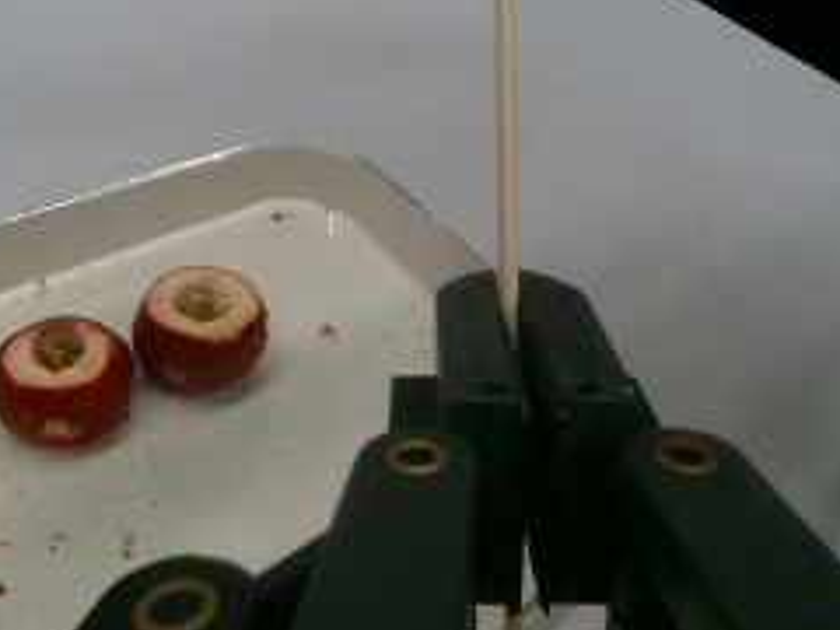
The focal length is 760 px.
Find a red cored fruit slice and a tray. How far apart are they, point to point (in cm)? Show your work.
Red cored fruit slice: at (61, 376), depth ≈ 15.8 cm
Tray: at (12, 523), depth ≈ 15.2 cm
Gap in the image plane ≈ 3.0 cm
Depth gap = 15.8 − 15.2 = 0.6 cm
Total distance = √(gap in the image plane² + depth gap²) = √(3.0² + 0.6²) = 3.1 cm
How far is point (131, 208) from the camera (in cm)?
20.8
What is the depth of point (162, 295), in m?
0.176
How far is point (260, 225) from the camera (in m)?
0.231
